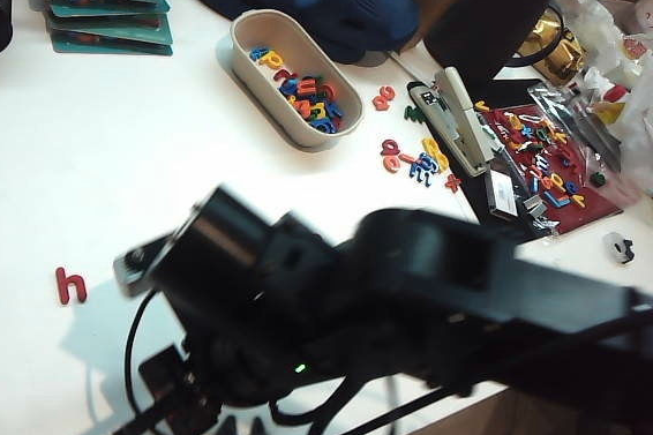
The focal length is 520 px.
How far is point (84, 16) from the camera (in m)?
0.562
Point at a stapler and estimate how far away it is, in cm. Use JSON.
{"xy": [447, 106], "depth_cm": 77.0}
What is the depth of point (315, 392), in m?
0.497
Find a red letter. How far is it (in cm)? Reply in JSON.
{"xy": [74, 279], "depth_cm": 44.7}
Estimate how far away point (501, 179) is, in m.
0.763
